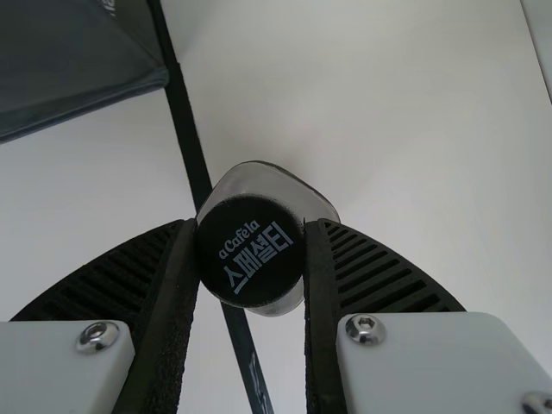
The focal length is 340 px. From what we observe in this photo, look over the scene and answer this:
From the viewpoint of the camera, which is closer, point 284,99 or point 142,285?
point 142,285

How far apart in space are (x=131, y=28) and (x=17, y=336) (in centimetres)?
23.7

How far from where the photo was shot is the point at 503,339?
61 mm

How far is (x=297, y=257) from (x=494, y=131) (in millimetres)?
261

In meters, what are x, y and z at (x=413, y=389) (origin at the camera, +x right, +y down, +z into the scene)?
(0.021, 0.028, 0.052)

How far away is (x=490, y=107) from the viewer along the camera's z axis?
0.29m

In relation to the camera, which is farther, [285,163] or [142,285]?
[285,163]

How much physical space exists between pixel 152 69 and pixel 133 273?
0.800 ft

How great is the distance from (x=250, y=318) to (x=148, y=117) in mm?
200

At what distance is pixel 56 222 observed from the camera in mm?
305

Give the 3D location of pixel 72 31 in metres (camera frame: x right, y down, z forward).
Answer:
(-0.126, -0.108, 0.206)

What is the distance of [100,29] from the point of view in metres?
0.21

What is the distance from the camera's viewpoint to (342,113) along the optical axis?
0.29m

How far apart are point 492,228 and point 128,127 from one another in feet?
1.08

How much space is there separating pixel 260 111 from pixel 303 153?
0.05 meters

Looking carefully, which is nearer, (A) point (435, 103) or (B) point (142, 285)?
(B) point (142, 285)

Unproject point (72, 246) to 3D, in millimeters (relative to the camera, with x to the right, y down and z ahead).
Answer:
(-184, 36, 304)

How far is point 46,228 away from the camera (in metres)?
0.31

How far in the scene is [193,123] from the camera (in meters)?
0.30

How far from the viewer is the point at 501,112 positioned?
0.29m

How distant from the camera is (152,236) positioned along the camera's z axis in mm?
107
